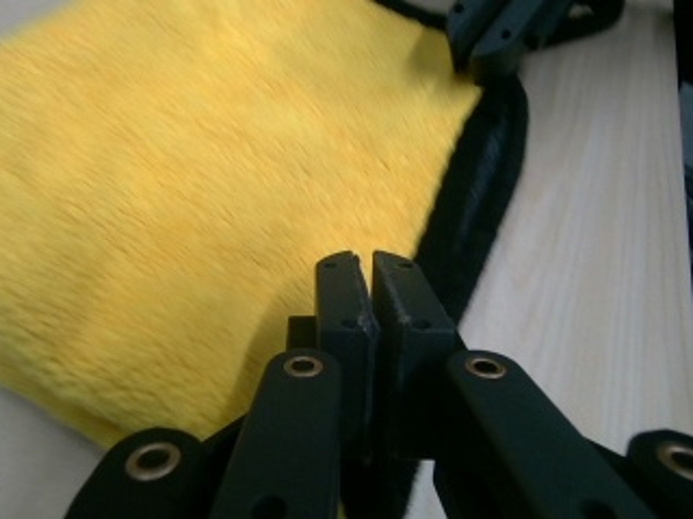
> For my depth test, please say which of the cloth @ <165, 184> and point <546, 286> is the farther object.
Point <546, 286>.
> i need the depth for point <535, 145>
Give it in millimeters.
About 202 millimeters.
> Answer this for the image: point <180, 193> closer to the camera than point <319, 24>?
Yes.
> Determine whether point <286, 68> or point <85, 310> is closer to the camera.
Point <85, 310>.
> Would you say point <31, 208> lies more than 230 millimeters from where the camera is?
No.
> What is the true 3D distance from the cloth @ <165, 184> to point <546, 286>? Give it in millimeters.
About 130 millimeters.
